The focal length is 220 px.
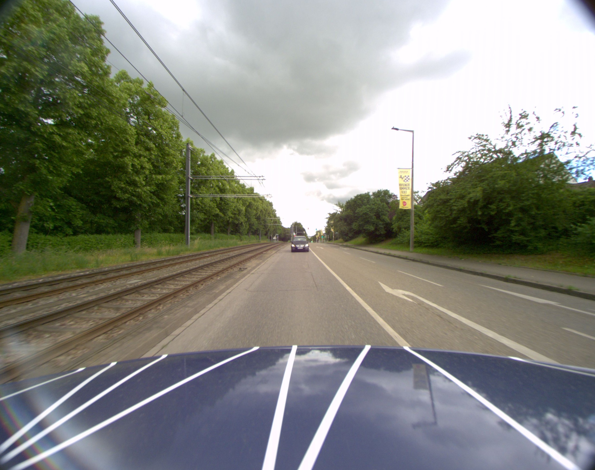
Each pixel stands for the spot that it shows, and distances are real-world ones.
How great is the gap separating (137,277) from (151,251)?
8.21m

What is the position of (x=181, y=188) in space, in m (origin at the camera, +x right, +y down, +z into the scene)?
(-13.14, -5.19, 24.39)

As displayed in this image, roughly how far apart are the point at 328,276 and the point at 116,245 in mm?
16293

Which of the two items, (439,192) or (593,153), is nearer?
(593,153)

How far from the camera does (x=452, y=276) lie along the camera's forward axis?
9413mm

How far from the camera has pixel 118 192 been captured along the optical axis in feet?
49.3

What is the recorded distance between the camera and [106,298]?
6.34m

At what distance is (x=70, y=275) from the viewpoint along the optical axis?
8974 millimetres

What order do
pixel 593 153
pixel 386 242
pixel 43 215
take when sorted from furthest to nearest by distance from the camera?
pixel 386 242 → pixel 43 215 → pixel 593 153

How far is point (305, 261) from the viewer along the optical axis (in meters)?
14.3

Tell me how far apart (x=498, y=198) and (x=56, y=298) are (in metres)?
17.8

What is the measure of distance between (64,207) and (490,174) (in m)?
25.2

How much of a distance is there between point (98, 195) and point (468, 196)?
2338 cm

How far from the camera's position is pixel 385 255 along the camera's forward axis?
735 inches

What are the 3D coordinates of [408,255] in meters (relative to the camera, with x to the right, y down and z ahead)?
(8.71, 1.65, 17.12)

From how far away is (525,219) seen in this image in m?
10.4

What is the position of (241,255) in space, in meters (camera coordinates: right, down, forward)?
(-4.86, 1.81, 18.76)

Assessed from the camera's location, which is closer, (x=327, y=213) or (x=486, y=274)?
(x=486, y=274)

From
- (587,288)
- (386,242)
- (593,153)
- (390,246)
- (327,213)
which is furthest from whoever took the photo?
(327,213)

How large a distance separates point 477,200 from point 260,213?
5316cm

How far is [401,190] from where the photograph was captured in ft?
65.0

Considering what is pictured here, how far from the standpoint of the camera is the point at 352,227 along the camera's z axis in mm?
33282

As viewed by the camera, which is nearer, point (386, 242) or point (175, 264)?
point (175, 264)
